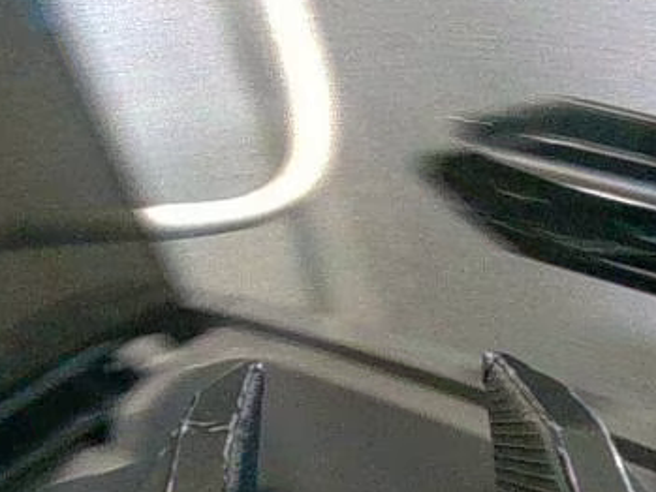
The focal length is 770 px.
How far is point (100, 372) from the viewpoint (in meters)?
0.34

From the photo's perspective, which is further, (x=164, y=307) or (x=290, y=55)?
(x=290, y=55)

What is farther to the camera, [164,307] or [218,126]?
[218,126]

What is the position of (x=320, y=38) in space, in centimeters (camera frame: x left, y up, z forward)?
(0.8, 18.6, 70.1)

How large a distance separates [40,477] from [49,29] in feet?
0.64

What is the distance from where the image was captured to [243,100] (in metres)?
0.63

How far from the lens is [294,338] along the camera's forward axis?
34.9 cm

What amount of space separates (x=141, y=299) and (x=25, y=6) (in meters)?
0.14

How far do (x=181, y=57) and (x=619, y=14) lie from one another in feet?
1.02

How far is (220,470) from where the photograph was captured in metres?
0.08

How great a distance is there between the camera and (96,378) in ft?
1.12

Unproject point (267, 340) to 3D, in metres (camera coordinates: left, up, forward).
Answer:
(0.028, -0.044, 0.350)

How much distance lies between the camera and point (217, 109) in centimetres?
61.7

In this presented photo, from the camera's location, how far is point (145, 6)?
56.2cm

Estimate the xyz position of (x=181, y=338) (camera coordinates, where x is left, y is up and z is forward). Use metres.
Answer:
(0.071, -0.045, 0.363)

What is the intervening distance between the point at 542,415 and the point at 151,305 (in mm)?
305

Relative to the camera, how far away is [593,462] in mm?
81

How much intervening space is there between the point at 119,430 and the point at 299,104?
37.4 cm

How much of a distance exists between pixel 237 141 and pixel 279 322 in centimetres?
30.7

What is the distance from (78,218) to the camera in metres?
0.35
